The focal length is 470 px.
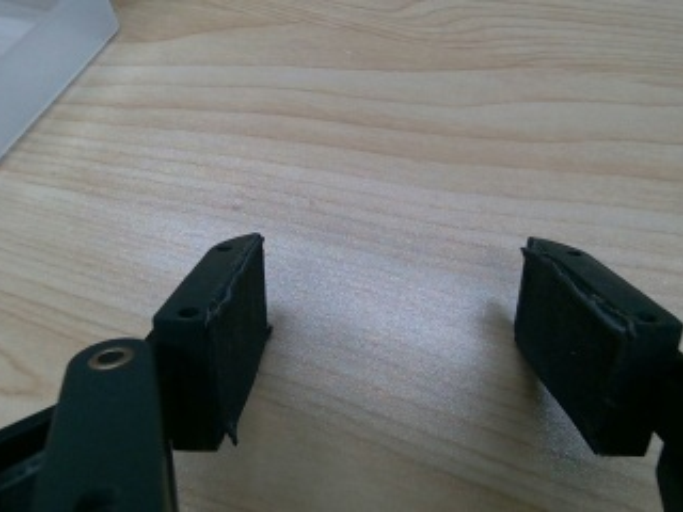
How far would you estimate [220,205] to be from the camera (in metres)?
0.12

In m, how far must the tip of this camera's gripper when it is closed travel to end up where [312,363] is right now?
0.03

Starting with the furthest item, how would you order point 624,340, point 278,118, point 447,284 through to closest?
point 278,118 > point 447,284 > point 624,340

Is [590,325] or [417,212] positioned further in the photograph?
[417,212]

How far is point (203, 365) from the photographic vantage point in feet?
0.22

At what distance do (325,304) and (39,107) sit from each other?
0.356 ft

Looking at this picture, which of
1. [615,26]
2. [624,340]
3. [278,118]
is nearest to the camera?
[624,340]

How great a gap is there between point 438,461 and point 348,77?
11.5 cm

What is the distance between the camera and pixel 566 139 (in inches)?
5.33

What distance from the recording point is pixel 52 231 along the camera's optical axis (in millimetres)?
122

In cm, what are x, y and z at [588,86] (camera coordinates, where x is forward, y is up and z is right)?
(14.6, 5.5, 7.9)

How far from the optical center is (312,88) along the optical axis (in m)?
0.15

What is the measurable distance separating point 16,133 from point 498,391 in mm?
149

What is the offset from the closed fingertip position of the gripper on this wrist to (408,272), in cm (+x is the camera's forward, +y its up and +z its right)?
(0.3, 0.2, 0.5)

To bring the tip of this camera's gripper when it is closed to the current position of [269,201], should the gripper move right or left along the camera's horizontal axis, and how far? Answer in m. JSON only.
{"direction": "left", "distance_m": 0.031}

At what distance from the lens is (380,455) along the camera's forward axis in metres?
0.10

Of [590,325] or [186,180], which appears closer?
[590,325]

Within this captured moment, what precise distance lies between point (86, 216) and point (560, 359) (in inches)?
4.65

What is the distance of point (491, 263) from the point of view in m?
0.12

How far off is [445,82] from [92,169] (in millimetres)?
109

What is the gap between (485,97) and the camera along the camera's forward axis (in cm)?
14.4

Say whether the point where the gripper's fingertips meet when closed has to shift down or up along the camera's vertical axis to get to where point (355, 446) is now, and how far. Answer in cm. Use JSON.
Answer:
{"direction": "down", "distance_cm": 3.3}

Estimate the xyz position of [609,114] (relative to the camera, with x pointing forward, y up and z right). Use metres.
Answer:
(0.140, 0.044, 0.083)

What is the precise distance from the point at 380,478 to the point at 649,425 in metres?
0.05

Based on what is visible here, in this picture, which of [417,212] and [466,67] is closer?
[417,212]

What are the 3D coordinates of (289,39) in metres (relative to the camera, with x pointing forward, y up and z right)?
(0.158, 0.074, -0.018)

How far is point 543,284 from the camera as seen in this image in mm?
84
